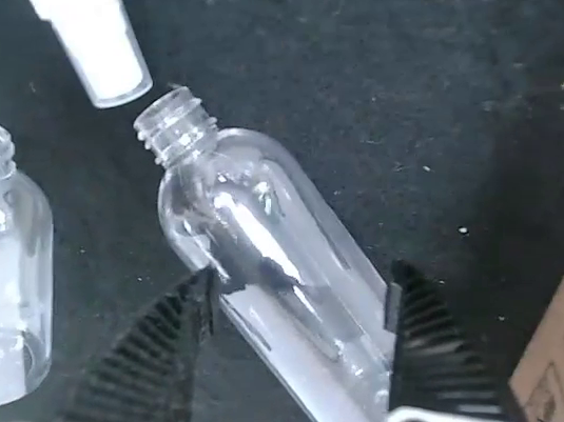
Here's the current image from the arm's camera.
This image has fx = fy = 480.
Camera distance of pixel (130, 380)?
9.4 cm
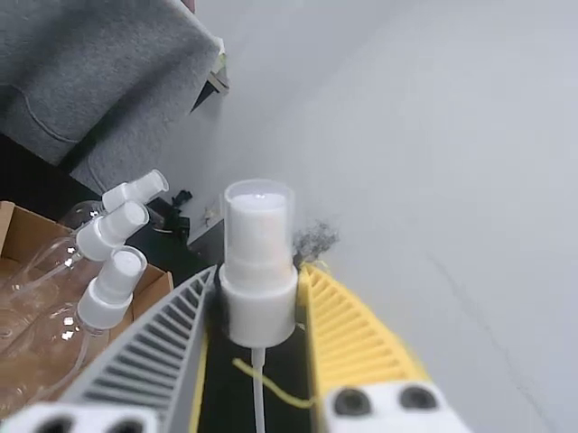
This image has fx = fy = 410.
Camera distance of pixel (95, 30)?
53.2 cm
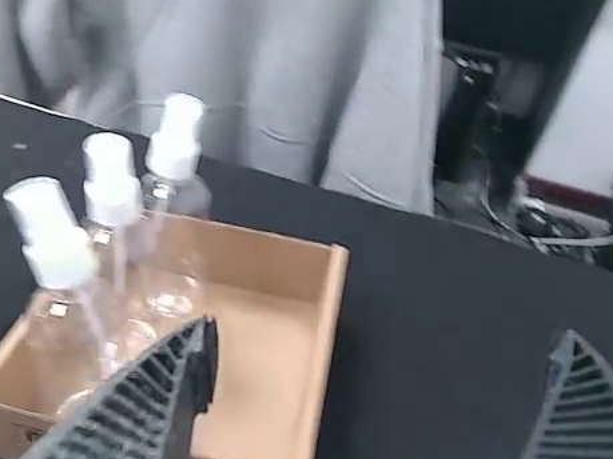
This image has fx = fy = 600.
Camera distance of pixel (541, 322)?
40.2 cm
